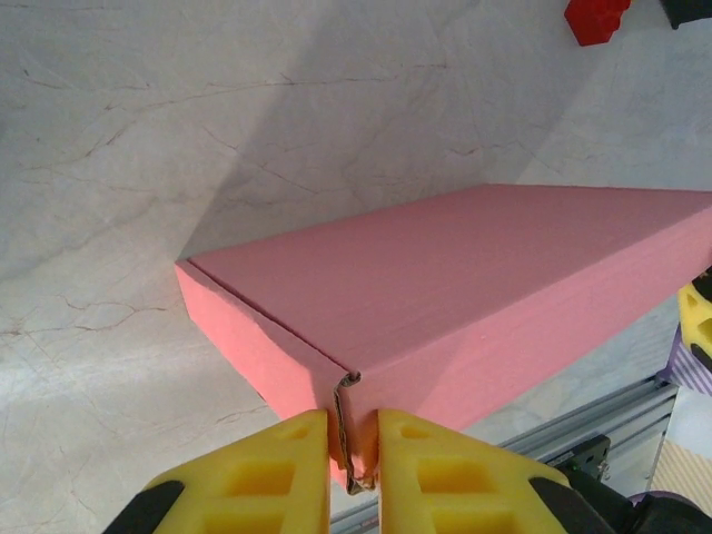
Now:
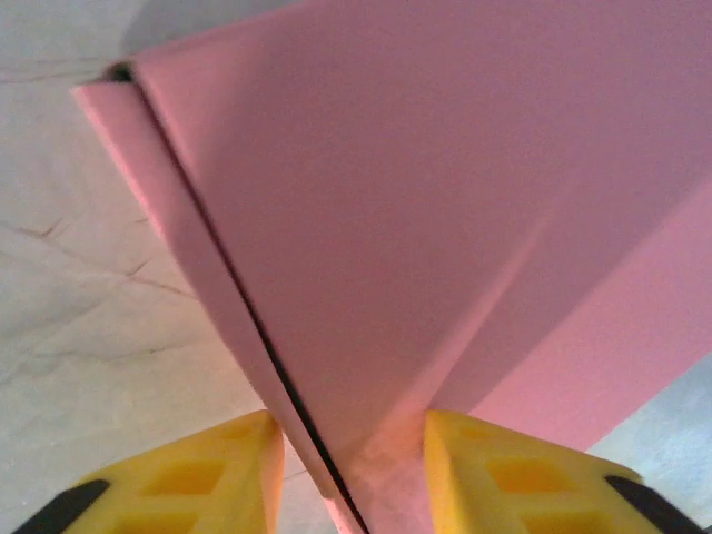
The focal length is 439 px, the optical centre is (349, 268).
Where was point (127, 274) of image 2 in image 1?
[261, 165]
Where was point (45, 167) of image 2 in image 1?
[237, 120]
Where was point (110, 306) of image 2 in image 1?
[255, 179]
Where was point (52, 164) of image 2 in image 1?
[239, 119]
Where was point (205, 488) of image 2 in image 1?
on the gripper
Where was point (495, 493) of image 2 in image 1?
on the gripper
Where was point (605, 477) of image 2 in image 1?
on the gripper
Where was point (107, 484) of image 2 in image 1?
on the gripper
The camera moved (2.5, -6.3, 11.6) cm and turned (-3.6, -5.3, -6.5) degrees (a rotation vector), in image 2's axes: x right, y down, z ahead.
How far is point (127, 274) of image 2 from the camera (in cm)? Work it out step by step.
Same point in image 1: (261, 165)
Lens distortion: small
With the camera's turn undone = (261, 165) rotated by (3.6, 5.3, 6.5) degrees = (315, 130)
Shift in x = 315 - 127 = 188 px
Pixels from centre = 315 - 349 = -34 px
Depth = (focal length × move right - pixels from centre × move ahead) / shift = (439 × 2.5 - (-34) × 11.6) / 188 = (1097.5 - (-394.4)) / 188 = 1491.9 / 188 = 7.9 cm
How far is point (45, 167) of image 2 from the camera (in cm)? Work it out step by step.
Same point in image 1: (237, 120)
Lens distortion: small
With the camera's turn undone = (237, 120) rotated by (3.6, 5.3, 6.5) degrees = (296, 82)
Shift in x = 296 - 45 = 251 px
Pixels from centre = 296 - 349 = -53 px
Depth = (focal length × move right - pixels from centre × move ahead) / shift = (439 × 2.5 - (-53) × 11.6) / 251 = (1097.5 - (-614.8)) / 251 = 1712.3 / 251 = 6.8 cm
